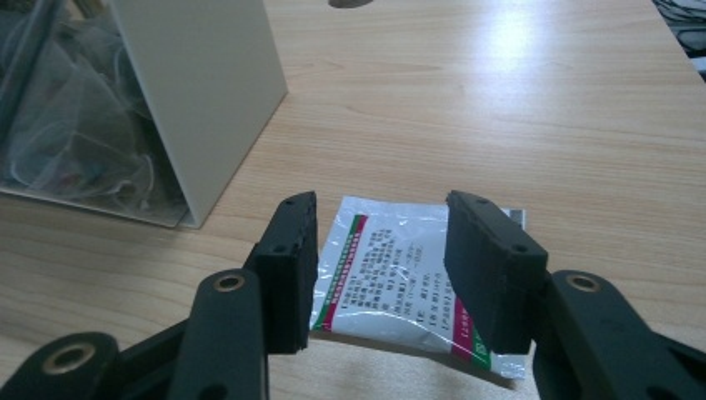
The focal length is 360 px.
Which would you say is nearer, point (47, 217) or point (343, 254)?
point (343, 254)

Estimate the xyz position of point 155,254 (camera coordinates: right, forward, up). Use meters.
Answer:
(-0.098, 0.179, -0.027)

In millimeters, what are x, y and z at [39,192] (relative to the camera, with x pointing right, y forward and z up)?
(-104, 120, 2)

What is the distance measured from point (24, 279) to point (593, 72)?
344 mm

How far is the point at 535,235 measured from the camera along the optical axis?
0.160 m

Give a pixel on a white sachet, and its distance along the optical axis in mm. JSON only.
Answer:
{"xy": [392, 275], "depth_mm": 145}

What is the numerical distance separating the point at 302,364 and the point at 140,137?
11.7cm

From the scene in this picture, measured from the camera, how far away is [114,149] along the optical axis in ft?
0.474

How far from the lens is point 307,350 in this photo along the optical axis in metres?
0.141

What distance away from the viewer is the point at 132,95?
0.495ft

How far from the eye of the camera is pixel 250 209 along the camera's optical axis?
0.626ft

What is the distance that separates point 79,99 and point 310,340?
124 millimetres

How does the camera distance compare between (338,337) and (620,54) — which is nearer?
(338,337)

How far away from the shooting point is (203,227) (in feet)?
0.612

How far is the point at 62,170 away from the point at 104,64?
0.044m

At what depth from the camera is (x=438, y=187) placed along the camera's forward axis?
18.4 centimetres

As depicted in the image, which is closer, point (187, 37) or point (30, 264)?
point (187, 37)

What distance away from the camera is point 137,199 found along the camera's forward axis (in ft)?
0.522
